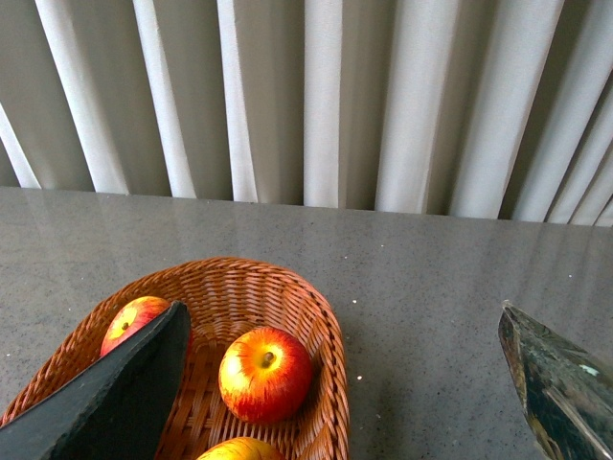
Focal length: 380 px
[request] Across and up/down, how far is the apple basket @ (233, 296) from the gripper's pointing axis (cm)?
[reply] 8.8 cm to the left, 19.8 cm down
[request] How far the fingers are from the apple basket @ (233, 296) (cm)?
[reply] 33.2 cm
